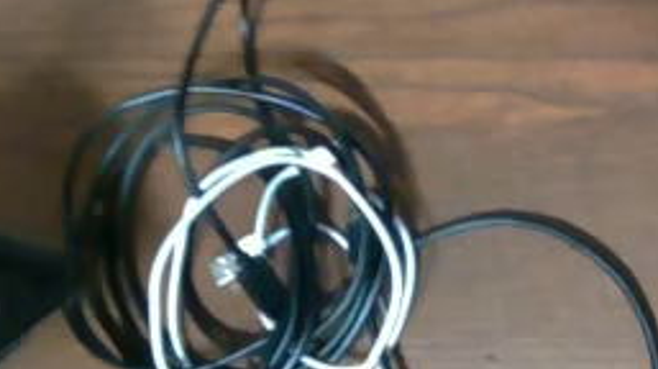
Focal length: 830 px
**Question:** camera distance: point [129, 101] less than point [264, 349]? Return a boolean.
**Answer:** false

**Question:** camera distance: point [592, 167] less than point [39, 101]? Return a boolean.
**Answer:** true

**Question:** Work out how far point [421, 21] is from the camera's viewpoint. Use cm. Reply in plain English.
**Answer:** The camera is 37.6 centimeters from point [421, 21].

